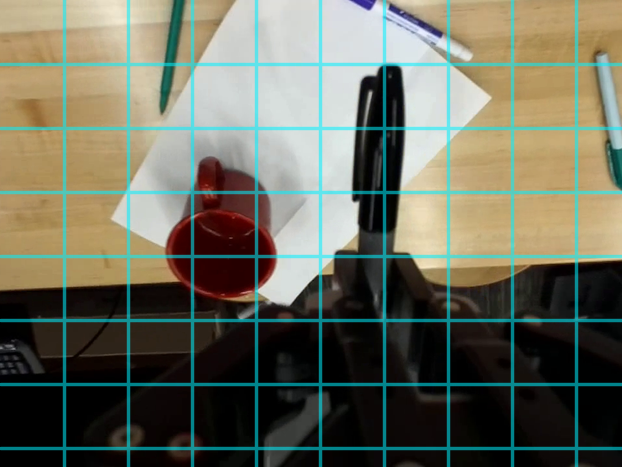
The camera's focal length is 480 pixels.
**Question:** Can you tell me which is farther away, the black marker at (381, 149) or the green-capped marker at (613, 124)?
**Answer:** I think the green-capped marker.

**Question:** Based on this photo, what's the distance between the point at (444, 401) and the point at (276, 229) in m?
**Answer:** Approximately 0.377 metres.

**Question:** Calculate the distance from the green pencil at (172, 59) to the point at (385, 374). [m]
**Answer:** Best guess: 0.344 metres.

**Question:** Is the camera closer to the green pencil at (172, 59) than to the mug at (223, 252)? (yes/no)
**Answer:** yes

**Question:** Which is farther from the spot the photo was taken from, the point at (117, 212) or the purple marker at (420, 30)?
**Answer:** The point at (117, 212), by depth.

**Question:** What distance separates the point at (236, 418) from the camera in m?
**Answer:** Roughly 0.098 metres.

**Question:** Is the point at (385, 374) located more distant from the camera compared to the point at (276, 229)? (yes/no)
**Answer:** no

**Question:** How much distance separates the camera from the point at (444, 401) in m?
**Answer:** 0.096 metres, roughly.

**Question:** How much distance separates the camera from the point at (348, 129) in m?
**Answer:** Somewhere near 0.412 metres.

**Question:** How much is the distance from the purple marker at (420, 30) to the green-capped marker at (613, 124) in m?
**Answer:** ~0.190 metres

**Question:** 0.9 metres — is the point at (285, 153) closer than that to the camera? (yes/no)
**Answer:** yes

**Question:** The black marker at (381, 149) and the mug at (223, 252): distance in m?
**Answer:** Looks like 0.306 metres.

